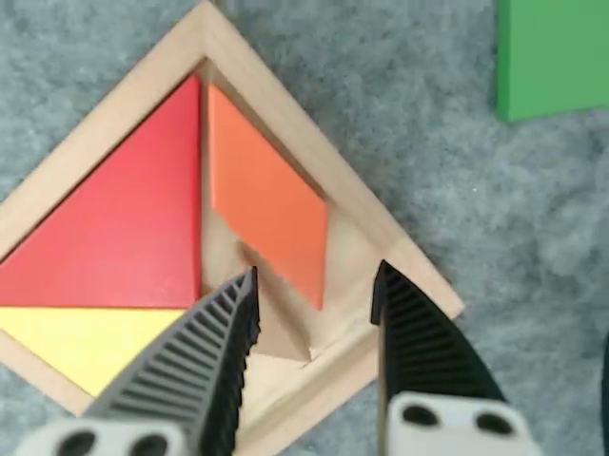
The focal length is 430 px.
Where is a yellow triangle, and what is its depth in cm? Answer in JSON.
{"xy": [77, 343], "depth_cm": 13.2}
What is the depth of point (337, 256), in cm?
13.3
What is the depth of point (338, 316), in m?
0.14
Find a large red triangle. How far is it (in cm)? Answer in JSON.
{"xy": [125, 218], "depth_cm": 11.9}
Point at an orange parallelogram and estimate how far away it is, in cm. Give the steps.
Pixel: (267, 199)
Edge pixels: (231, 228), (294, 169)
Span in the image = √((294 − 231)² + (228 − 169)²) = 86 px
Real span ≈ 2.4 cm
Depth = focal length × real span / span in the image = 430 × 2.4 / 86 = 12.0 cm
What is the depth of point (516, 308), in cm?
14.4
